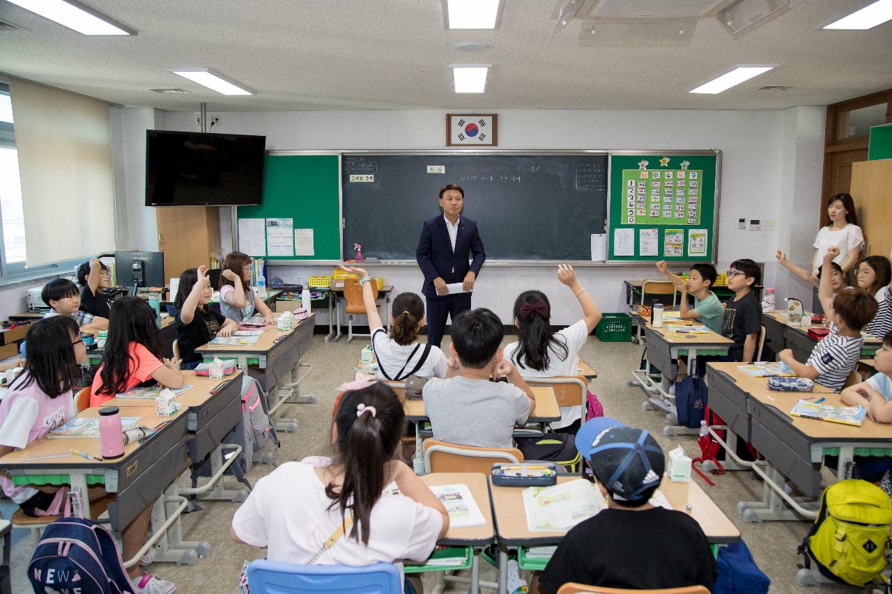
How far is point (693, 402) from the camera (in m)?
4.551
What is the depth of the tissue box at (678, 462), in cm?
229.1
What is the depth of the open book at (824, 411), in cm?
291.6
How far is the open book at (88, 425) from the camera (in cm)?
274.6
